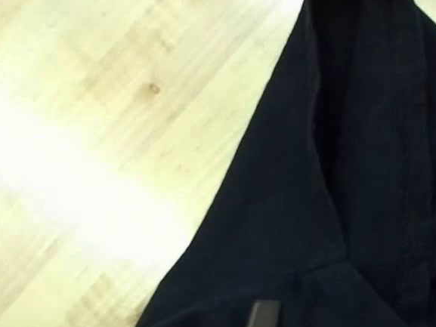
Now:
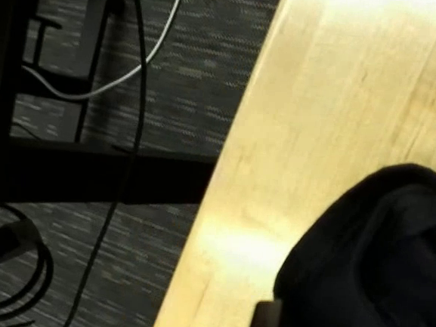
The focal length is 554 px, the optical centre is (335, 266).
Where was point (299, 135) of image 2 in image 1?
out of view
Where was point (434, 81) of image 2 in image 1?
out of view
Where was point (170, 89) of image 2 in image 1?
out of view
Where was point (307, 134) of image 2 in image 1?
out of view
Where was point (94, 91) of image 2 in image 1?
out of view
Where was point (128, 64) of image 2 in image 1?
out of view
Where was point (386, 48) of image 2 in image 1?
out of view
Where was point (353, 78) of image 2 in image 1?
out of view
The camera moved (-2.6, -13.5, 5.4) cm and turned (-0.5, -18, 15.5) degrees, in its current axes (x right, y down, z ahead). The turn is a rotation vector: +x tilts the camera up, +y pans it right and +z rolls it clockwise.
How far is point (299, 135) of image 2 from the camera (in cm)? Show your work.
Same point in image 1: out of view, so can't triangulate
Depth by eye ≈ 24.7 cm
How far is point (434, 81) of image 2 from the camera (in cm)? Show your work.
Same point in image 1: out of view, so can't triangulate
Depth by eye ≈ 22.0 cm
